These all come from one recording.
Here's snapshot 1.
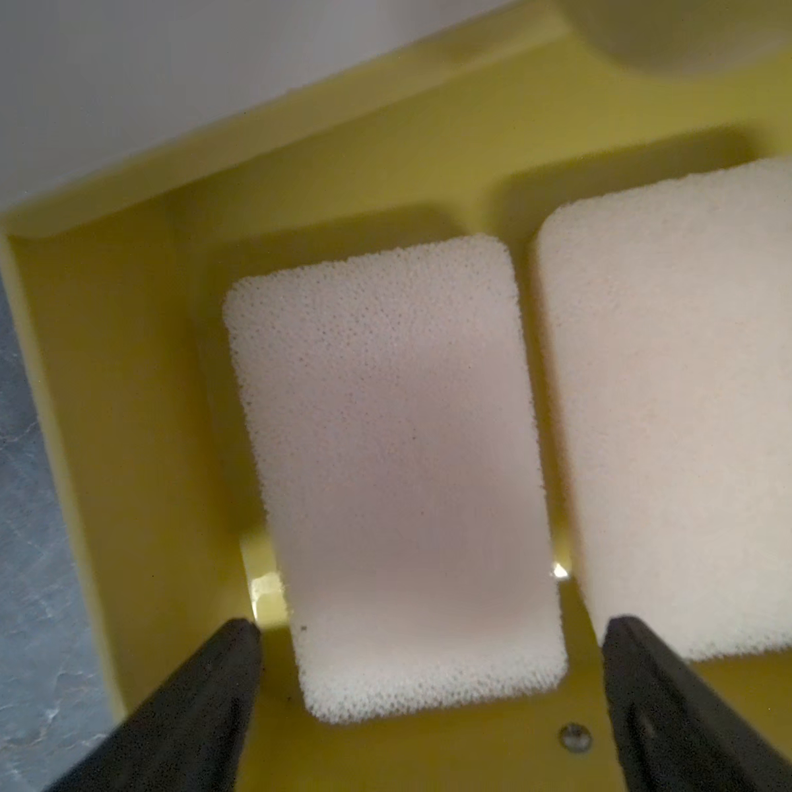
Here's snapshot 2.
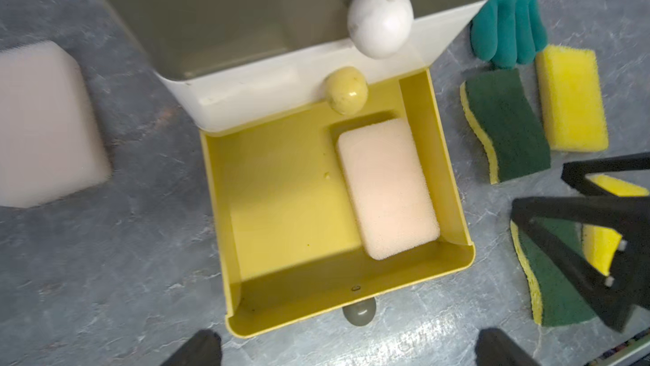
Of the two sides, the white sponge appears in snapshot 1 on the right.
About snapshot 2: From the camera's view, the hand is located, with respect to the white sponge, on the right.
